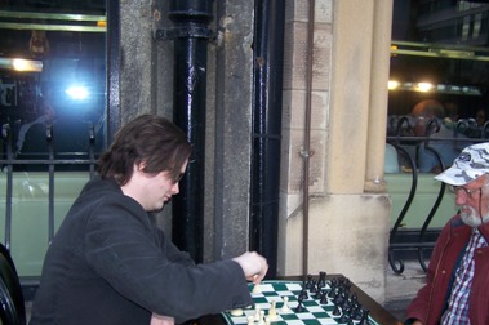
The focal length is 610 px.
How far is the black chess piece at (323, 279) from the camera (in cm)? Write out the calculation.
Edge pixels: (323, 271), (322, 287)
Real size ≈ 7.7 cm
Apparent size = √((323 - 322)² + (287 - 271)²) = 16 px
Distance from the camera = focal length × real size / apparent size = 610 × 7.7 / 16 = 293.6 cm
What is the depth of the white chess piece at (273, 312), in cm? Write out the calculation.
Edge pixels: (272, 300), (272, 321)
Real size ≈ 8.1 cm
Apparent size = 321 - 300 = 21 px
Distance from the camera = focal length × real size / apparent size = 610 × 8.1 / 21 = 235.3 cm
